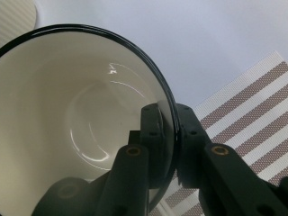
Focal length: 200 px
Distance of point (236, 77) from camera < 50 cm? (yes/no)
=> yes
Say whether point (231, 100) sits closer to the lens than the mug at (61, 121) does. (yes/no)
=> no
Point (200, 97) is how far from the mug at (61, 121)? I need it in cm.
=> 14.3 cm
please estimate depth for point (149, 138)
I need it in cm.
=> 7.6 cm
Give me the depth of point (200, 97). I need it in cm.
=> 21.3 cm
